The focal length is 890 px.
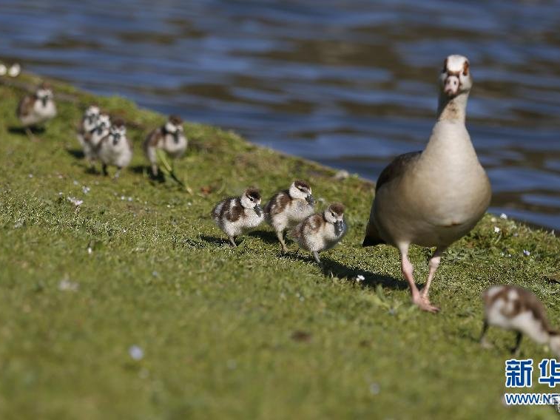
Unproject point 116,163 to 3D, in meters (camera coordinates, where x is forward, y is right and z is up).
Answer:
(17.22, -3.14, 0.89)

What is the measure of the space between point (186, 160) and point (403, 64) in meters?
26.1

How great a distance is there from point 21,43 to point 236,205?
2881 cm

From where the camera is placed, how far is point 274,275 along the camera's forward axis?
10.5m

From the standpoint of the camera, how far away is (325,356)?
7809mm

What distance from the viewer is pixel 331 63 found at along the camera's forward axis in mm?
42229

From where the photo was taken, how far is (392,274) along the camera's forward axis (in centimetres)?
1231

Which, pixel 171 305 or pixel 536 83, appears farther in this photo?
pixel 536 83

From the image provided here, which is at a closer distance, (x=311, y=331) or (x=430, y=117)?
(x=311, y=331)

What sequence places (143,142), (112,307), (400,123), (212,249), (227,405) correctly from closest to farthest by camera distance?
(227,405) < (112,307) < (212,249) < (143,142) < (400,123)

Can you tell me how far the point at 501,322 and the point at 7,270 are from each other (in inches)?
186

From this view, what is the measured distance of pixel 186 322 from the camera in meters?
7.95

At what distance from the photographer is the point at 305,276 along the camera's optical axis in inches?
424

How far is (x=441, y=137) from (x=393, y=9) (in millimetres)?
51351

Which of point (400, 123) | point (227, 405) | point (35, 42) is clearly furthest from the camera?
point (35, 42)

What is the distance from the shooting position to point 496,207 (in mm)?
22324

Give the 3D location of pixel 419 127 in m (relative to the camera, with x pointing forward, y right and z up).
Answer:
(31.19, 4.86, 2.88)

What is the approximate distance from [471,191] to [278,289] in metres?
2.36

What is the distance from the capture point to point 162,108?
30.7 m

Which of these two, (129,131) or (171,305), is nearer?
(171,305)

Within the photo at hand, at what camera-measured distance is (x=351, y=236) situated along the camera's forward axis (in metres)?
14.8

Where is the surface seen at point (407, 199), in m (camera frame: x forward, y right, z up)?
(9.92, 1.42, 0.12)

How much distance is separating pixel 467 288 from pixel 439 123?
300cm
